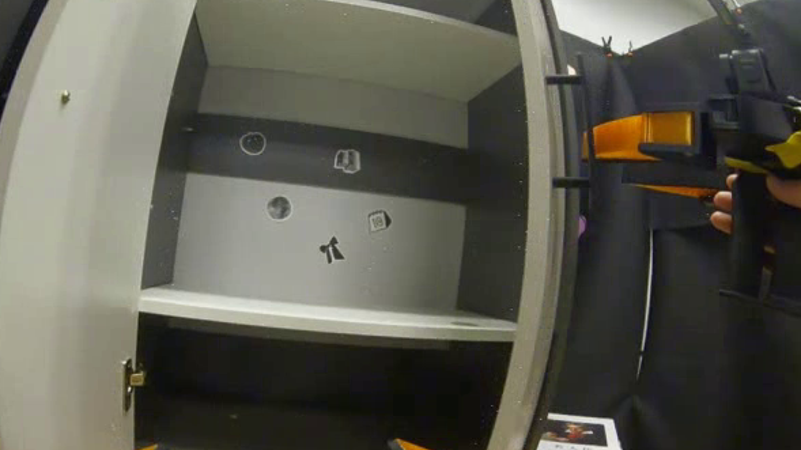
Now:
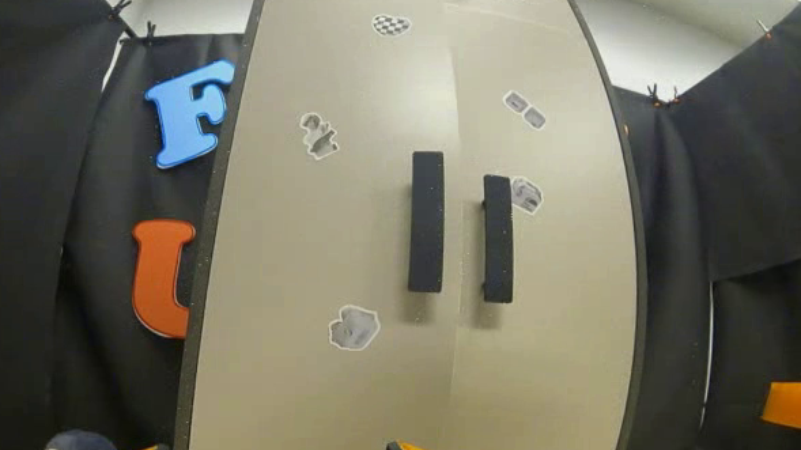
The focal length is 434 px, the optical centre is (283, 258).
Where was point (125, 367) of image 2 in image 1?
hidden
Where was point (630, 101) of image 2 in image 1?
[581, 48]
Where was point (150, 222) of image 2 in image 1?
hidden
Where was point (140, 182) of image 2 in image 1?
hidden
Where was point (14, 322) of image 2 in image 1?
out of view
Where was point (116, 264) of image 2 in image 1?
hidden
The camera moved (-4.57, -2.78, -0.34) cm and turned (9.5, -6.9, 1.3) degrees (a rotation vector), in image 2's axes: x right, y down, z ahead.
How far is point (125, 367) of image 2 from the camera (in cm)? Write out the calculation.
Match in image 1: hidden, so can't triangulate
Estimated depth ≈ 94.3 cm
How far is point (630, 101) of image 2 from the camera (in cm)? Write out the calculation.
Match in image 1: (581, 48)
Lens distortion: too large to triangulate
Estimated depth ≈ 91.5 cm
